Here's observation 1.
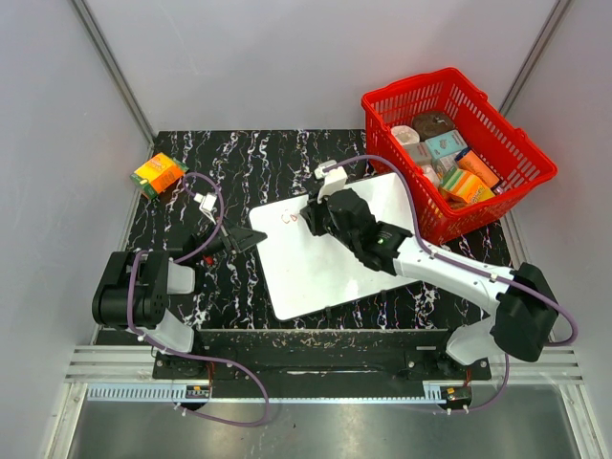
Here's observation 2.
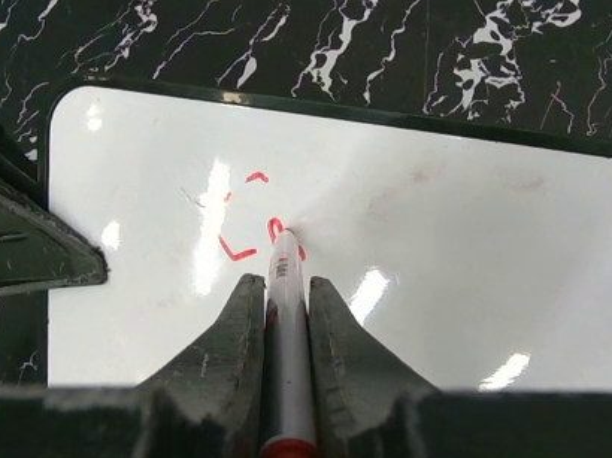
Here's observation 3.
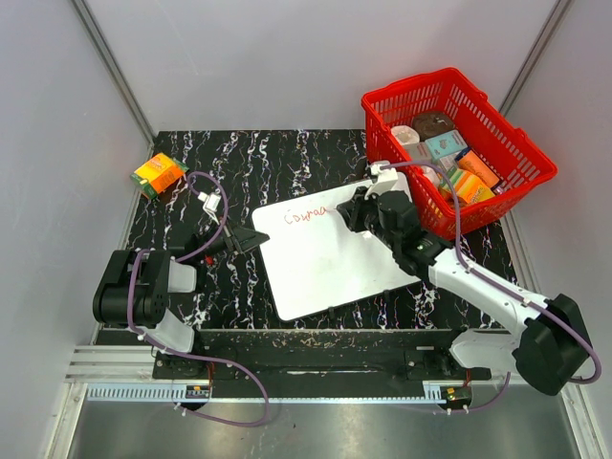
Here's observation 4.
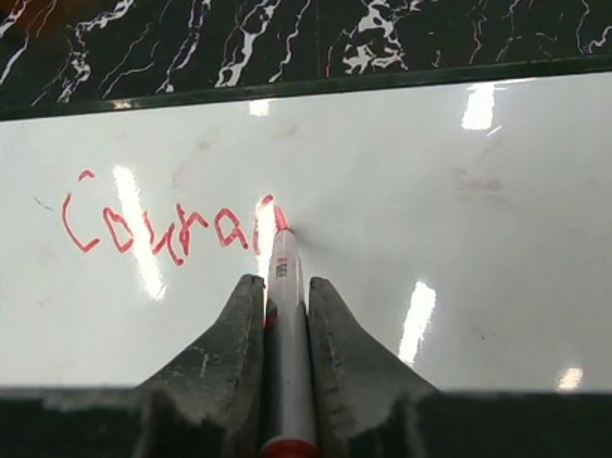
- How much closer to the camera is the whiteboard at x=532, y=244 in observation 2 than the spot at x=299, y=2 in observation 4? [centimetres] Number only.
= 27
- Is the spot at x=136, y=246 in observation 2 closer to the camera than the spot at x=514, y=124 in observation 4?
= No.
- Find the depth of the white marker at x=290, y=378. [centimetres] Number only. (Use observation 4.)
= 10
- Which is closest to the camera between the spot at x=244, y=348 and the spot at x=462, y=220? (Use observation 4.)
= spot at x=244, y=348
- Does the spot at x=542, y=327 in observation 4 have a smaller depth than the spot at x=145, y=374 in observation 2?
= Yes.
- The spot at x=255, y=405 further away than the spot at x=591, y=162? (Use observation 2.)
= No.
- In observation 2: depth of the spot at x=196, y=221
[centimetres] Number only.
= 23
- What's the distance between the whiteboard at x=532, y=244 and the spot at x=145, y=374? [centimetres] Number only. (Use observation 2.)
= 16
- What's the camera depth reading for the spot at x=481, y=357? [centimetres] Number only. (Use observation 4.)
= 18
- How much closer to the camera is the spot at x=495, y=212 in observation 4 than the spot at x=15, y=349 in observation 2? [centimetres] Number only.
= 21
